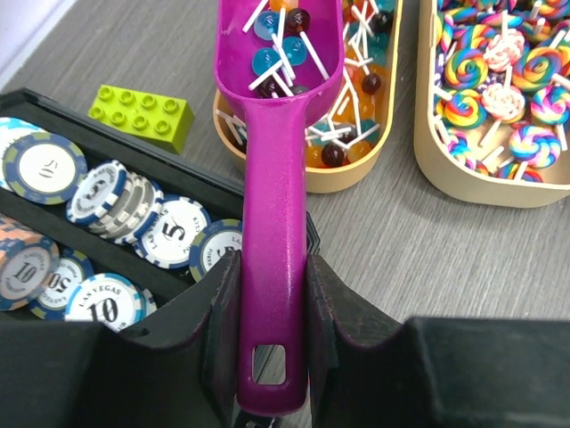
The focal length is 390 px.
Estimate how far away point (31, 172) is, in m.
0.209
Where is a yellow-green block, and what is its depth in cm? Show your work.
Pixel: (154, 116)
Endpoints: (97, 92), (189, 131)
Apparent span = sqrt((189 - 97)**2 + (131 - 92)**2) = 100 px
Physical span ~ 6.7 cm
Distance from the camera = focal length * physical span / apparent span = 390 * 6.7 / 100 = 26.1 cm
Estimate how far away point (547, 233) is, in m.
0.230
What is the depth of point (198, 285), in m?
0.108
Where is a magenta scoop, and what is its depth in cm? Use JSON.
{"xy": [277, 116], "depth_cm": 14.9}
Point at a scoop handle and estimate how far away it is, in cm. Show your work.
Pixel: (274, 247)
Endpoints: (242, 258), (305, 259)
Apparent span = sqrt((305 - 242)**2 + (259 - 258)**2) = 63 px
Physical span ~ 2.1 cm
Distance from the camera = focal length * physical span / apparent span = 390 * 2.1 / 63 = 13.0 cm
